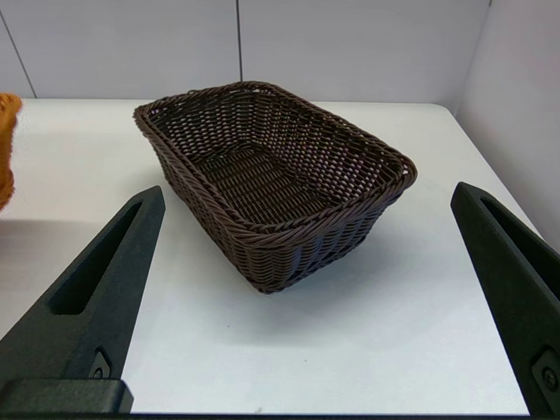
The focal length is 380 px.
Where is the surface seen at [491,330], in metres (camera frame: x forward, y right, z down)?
(0.309, 0.173, 0.099)

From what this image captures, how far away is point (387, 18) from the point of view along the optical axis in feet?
1.976

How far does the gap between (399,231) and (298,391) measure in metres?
0.210

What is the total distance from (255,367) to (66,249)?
23.7cm

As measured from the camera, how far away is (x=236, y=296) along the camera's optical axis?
0.338 metres

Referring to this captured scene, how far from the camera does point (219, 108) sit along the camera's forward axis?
50.7cm

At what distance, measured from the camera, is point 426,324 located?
0.314 meters

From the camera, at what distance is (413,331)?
30.9 cm

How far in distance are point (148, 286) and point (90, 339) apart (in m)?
0.285

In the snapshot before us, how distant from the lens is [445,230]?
1.347ft

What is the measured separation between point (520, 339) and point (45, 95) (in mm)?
823

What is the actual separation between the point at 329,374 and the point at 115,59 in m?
0.627

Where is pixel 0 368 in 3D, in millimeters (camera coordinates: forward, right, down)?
(63, -48, 27)

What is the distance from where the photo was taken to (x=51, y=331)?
7.0 cm

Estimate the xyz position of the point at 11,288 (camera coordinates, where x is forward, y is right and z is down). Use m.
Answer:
(0.342, -0.249, 0.073)

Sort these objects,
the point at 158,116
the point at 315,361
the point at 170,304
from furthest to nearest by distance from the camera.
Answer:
the point at 158,116, the point at 170,304, the point at 315,361

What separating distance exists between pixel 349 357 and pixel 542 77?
42.6cm

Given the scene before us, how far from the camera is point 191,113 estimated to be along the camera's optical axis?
1.601 ft

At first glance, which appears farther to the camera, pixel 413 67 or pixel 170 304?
pixel 413 67

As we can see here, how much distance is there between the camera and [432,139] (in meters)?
0.578

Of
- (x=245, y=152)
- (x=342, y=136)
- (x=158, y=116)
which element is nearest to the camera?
(x=342, y=136)

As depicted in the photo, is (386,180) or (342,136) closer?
(386,180)

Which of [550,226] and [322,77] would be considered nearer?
[550,226]
